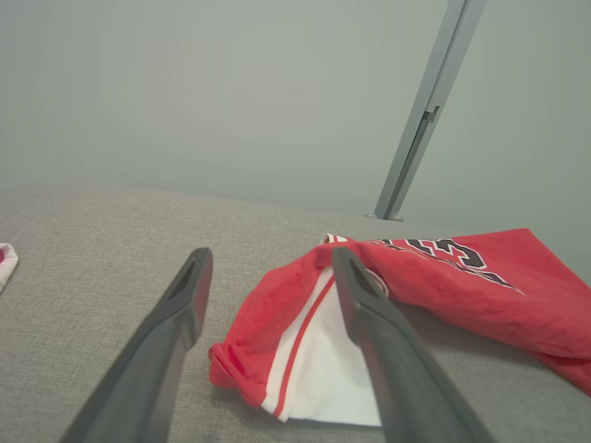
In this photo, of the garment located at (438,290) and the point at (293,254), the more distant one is the point at (293,254).
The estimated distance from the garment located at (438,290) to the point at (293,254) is 14.2 centimetres.
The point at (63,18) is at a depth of 51.4 centimetres.
